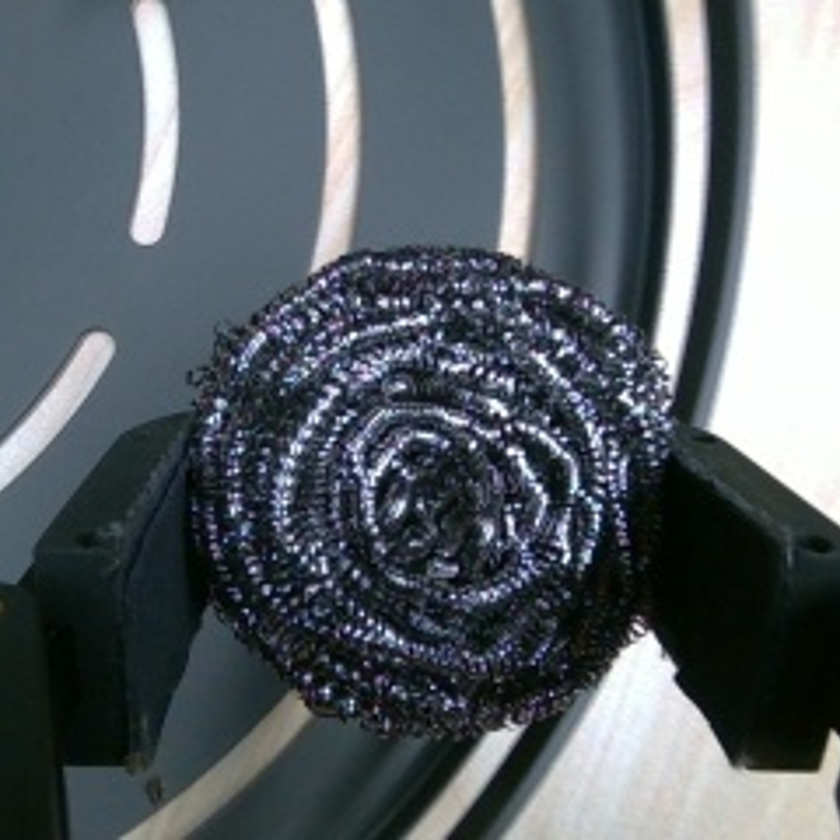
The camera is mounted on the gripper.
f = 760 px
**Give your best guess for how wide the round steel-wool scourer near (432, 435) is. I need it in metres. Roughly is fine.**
~0.05 m

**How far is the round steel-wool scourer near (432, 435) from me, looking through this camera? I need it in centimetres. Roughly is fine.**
~8 cm

